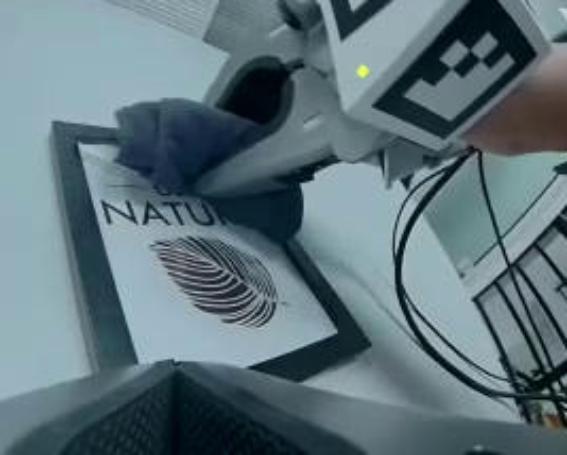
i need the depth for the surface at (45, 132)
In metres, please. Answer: 0.171
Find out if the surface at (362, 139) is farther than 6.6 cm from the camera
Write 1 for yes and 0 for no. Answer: 1
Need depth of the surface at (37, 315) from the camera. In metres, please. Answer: 0.097
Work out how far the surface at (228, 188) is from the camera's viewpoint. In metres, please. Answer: 0.191
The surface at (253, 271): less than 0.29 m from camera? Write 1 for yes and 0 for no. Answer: 1
